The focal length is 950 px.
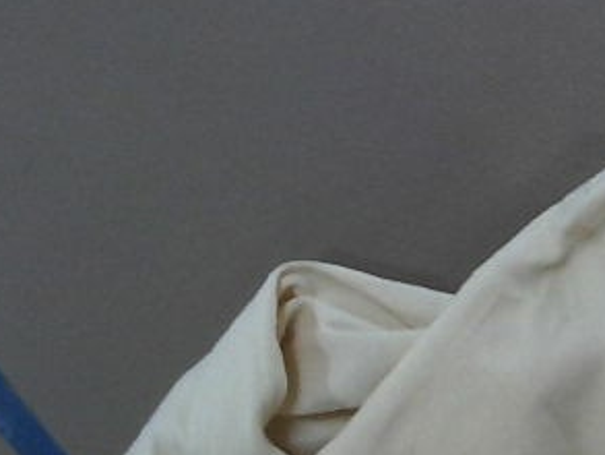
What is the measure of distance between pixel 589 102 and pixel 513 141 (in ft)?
0.059

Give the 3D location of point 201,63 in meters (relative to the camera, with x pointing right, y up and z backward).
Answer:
(-0.023, 0.038, -0.220)

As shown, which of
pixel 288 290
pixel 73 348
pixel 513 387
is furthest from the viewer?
pixel 73 348

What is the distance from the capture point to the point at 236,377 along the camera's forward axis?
21.5 centimetres

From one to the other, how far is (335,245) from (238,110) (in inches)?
1.49

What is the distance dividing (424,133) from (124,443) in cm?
10.2

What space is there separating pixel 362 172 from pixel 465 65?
3.3 cm

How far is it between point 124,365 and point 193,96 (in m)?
0.065

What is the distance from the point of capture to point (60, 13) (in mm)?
229

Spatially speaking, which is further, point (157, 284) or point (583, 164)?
point (157, 284)

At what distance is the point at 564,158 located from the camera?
0.650 ft

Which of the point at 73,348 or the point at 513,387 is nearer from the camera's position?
the point at 513,387

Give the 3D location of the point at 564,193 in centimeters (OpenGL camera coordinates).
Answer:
(5.5, 0.7, -19.9)

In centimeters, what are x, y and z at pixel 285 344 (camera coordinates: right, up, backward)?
(-0.3, -2.5, -21.4)

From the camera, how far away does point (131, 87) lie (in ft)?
0.739

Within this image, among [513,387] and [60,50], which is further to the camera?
[60,50]

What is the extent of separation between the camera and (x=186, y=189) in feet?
0.733

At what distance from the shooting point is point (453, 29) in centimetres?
20.2

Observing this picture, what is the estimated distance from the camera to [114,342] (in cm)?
23.2

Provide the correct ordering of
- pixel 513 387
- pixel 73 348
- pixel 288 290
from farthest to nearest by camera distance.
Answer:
pixel 73 348 > pixel 288 290 > pixel 513 387

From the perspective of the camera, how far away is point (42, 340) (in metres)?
0.238

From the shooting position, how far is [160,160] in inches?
8.85

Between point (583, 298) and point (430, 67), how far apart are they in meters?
0.058
